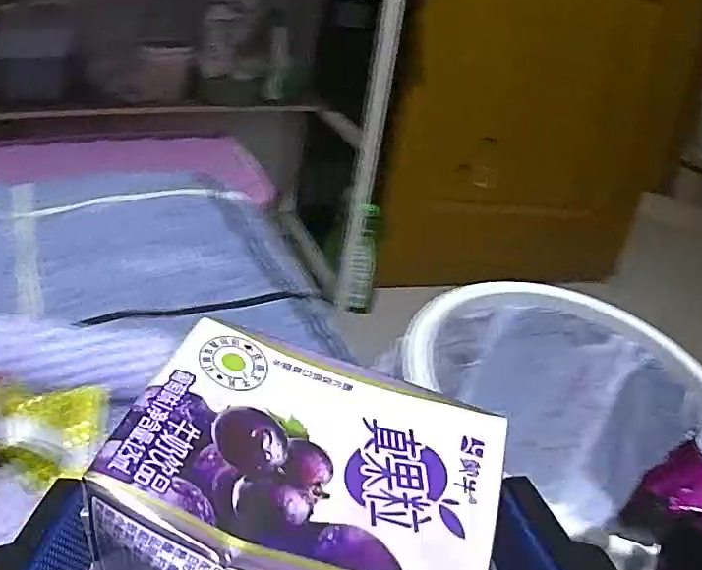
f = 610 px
140 centimeters: is the spot at 185,62 farther than that from the camera? Return a boolean.

False

20 centimeters: is the spot at 686,528 farther than that from the camera? Return a boolean.

False

3 centimeters: is the spot at 15,568 farther than that from the camera? Return a boolean.

True

90 centimeters: is the spot at 636,26 farther than that from the camera? Return a boolean.

True

80 centimeters: is the spot at 75,185 farther than that from the camera? Return a boolean.

False

300 centimeters: is the spot at 321,5 farther than that from the camera? Return a boolean.

False

Could you estimate how far the spot at 681,62 is from the camera?

138.3 centimeters

